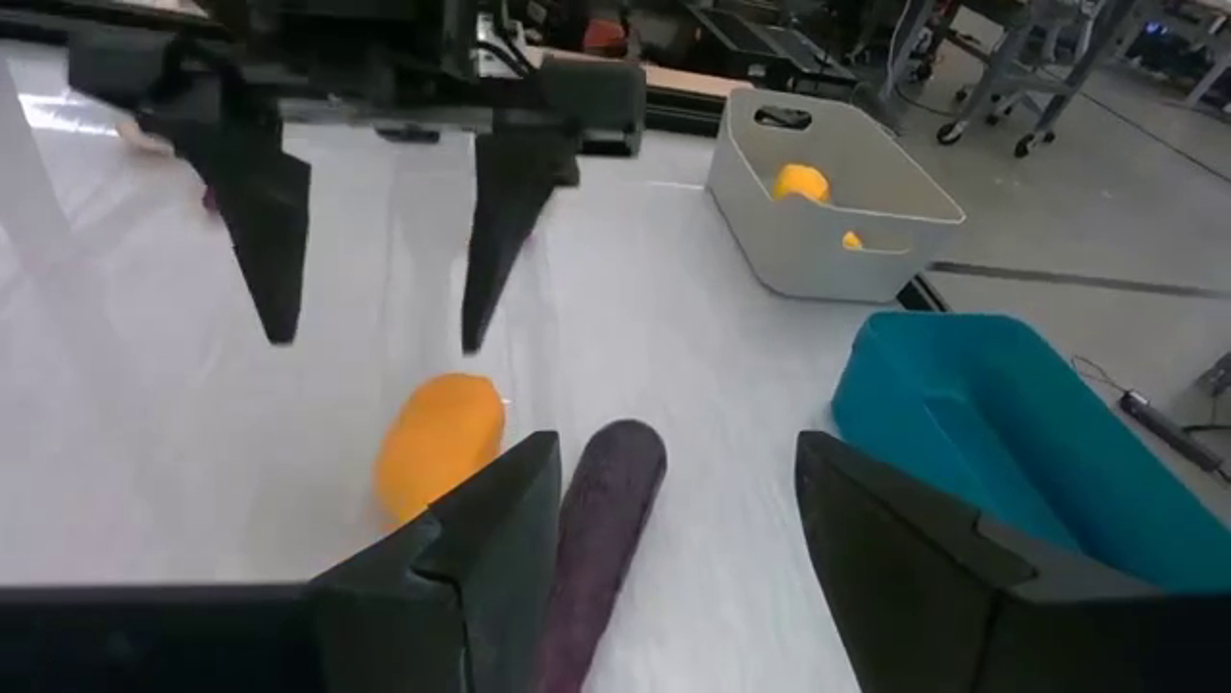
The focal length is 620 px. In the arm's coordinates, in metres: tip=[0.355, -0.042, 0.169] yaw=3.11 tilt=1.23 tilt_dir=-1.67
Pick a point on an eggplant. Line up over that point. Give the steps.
Eggplant: at (599, 520)
Where the gripper would land: below the image
Error right in the image ≈ 0.007 m
Error up in the image ≈ 0.080 m
Image right, in the arm's axes = (cos(yaw), sin(yaw)) = (cos(3.11), sin(3.11)) = (-1.000, 0.032)
Image up, in the arm's axes = (-sin(yaw), cos(yaw)) = (-0.032, -1.000)
Move = error right × image right + error up × image up = 0.007 × (-1.000, 0.032) + 0.080 × (-0.032, -1.000) = (-0.010, -0.080) m
Goal = tip + move = (0.355, -0.042) + (-0.010, -0.080) = (0.345, -0.122) m
Length of the move = √((-0.010)² + (-0.080)²) = 0.081 m
Lined up before the move (within 0.02 m)? 0.081 ≥ 0.02, so no
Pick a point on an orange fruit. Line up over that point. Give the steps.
Orange fruit: at (441, 441)
Where the gripper would land: below the image
Error right in the image ≈ -0.062 m
Error up in the image ≈ 0.099 m
Image right, in the arm's axes = (cos(yaw), sin(yaw)) = (cos(3.11), sin(3.11)) = (-1.000, 0.032)
Image up, in the arm's axes = (-sin(yaw), cos(yaw)) = (-0.032, -1.000)
Move = error right × image right + error up × image up = -0.062 × (-1.000, 0.032) + 0.099 × (-0.032, -1.000) = (0.059, -0.101) m
Goal = tip + move = (0.355, -0.042) + (0.059, -0.101) = (0.414, -0.143) m
Length of the move = √(0.059² + (-0.101)²) = 0.117 m
Lined up before the move (within 0.02 m)? 0.117 ≥ 0.02, so no
